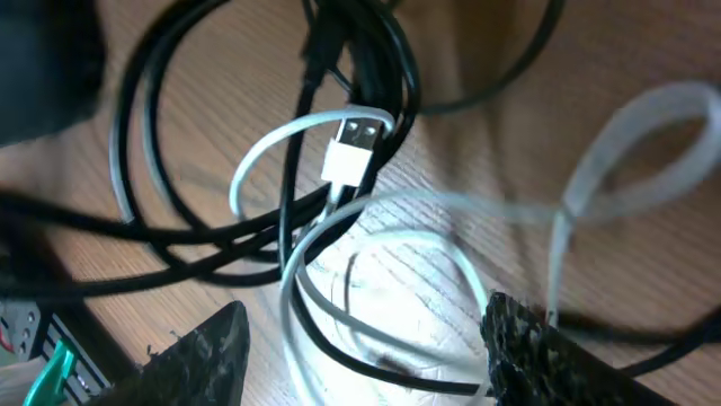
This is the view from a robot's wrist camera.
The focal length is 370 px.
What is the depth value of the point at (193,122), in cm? Somewhere near 24.7 centimetres.
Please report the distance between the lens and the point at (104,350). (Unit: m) I'd say 0.308 metres.
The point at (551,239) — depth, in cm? It's roughly 16.3 centimetres from the lens.
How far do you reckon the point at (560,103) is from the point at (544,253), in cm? Roughly 6.6 centimetres in a straight line.
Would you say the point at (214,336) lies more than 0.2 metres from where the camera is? No
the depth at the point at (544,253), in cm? Its depth is about 16.5 centimetres.
